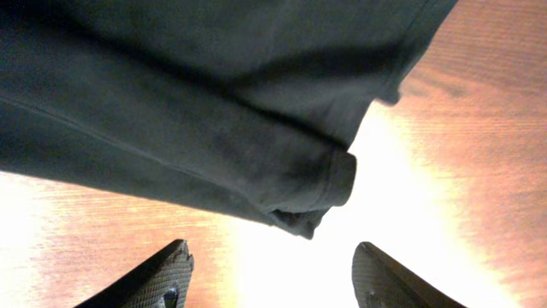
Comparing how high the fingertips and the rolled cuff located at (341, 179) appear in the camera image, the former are lower.
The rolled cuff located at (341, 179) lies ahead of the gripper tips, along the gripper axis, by 9 centimeters.
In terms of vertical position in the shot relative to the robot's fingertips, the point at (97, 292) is further down.
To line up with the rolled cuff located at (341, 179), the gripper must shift right.
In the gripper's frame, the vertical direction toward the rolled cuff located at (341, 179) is down.
